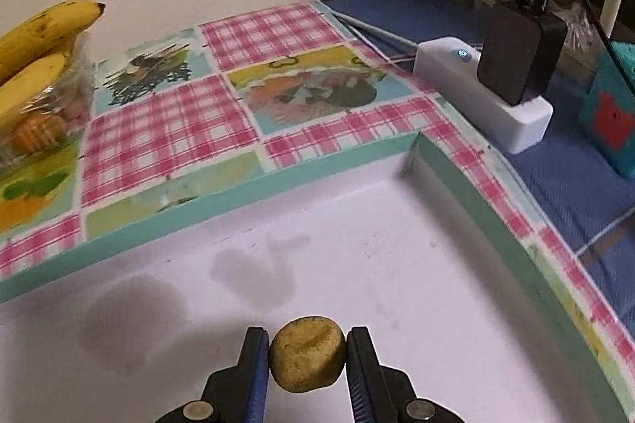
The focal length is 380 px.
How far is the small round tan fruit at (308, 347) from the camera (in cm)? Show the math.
Real size ≈ 2.4 cm
Edges: (308, 316), (308, 392)
Size in the image = 392 - 316 = 76 px
Depth = focal length · real size / size in the image = 380 · 2.4 / 76 = 12.0 cm
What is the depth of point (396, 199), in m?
0.20
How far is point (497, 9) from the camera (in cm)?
18.6
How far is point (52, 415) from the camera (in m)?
0.14
